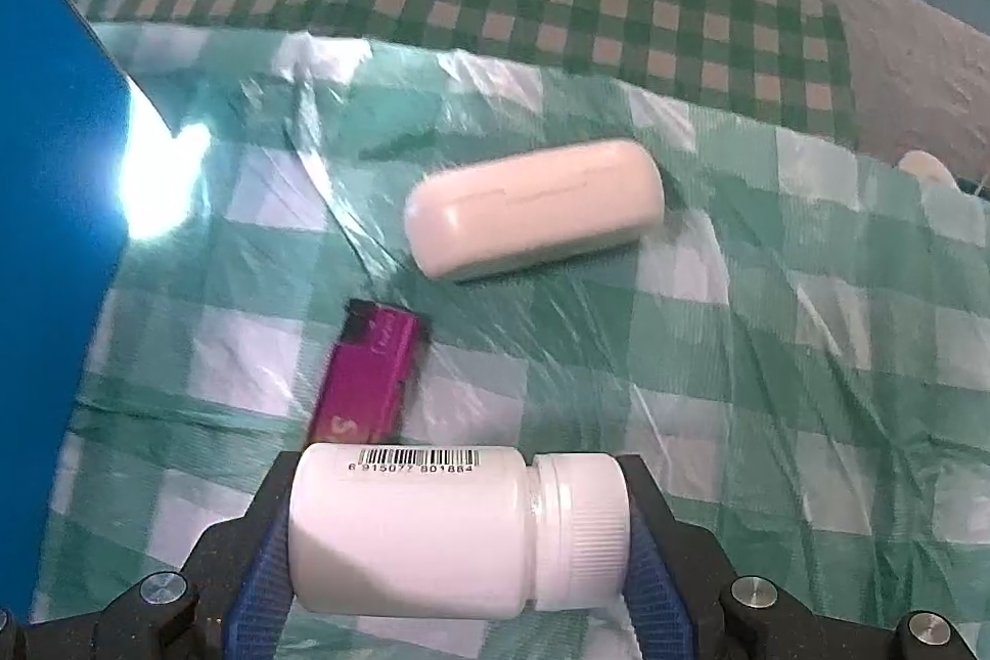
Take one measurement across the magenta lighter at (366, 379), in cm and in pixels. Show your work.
Actual size ≈ 2.4 cm
Edge pixels: (326, 368), (408, 392)
Size in pixels = √((408 - 326)² + (392 - 368)²) = 85 px
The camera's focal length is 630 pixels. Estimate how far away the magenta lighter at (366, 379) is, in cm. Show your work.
Depth = focal length · actual size / size in pixels = 630 · 2.4 / 85 = 17.8 cm
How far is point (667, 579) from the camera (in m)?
0.08
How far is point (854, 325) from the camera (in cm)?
18.2
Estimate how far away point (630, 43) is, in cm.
61.6
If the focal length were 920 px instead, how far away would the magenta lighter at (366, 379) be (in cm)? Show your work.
Depth = focal length · actual size / size in pixels = 920 · 2.4 / 85 = 26.0 cm
